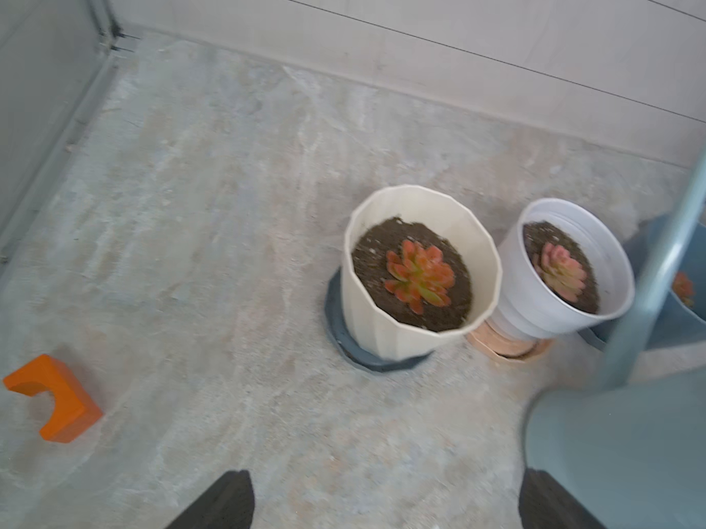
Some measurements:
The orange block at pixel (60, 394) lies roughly 12 inches from the fingertips.
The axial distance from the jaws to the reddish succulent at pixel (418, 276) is 8 inches.
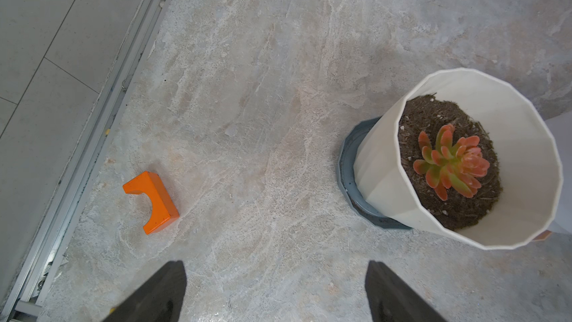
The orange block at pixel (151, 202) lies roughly 8 inches from the fingertips.
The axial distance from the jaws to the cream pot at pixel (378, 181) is 4 inches.
